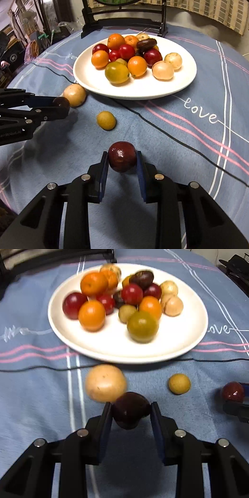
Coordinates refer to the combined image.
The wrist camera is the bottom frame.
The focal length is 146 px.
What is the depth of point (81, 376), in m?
0.173
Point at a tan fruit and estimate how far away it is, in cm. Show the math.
Position in the image: (105, 382)
Opposite edges: (85, 383), (127, 383)
Size in the image = 127 - 85 = 42 px
Physical size ~ 4.4 cm
Depth = focal length * physical size / size in the image = 146 * 4.4 / 42 = 15.3 cm
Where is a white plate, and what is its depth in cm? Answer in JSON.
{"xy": [190, 341], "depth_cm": 17.7}
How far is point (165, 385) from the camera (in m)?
0.176
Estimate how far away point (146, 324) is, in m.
0.169
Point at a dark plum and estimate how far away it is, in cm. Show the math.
Position in the image: (131, 408)
Opposite edges: (116, 423), (143, 396)
Size in the image = sqrt((143 - 116)**2 + (423 - 396)**2) = 38 px
Physical size ~ 3.1 cm
Depth = focal length * physical size / size in the image = 146 * 3.1 / 38 = 11.9 cm
